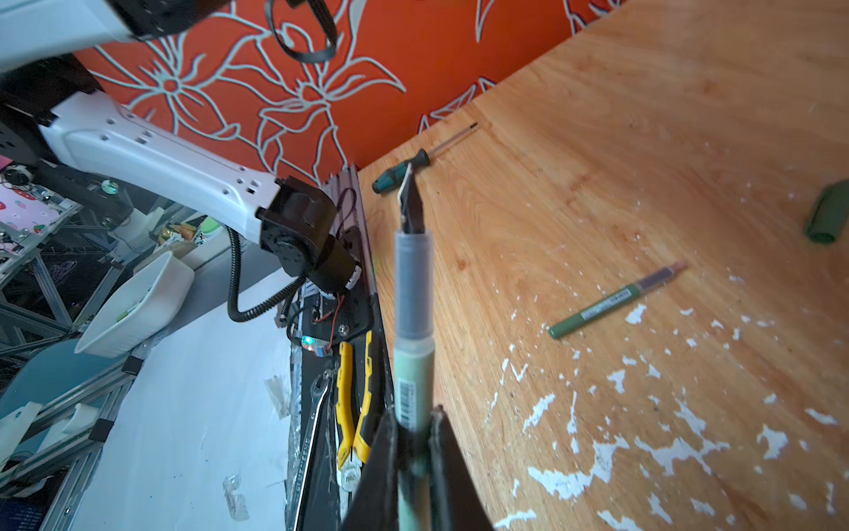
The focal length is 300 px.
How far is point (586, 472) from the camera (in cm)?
20.9
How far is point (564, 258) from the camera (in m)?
0.311
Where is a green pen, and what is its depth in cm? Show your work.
Position in the image: (635, 290)
Endpoints: (549, 334), (686, 263)
Size in the image = √((686 - 549)² + (334 - 263)²) = 154 px
Actual size ≈ 12.7 cm
Depth = focal length × actual size / size in the image = 300 × 12.7 / 154 = 24.7 cm
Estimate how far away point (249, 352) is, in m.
0.449
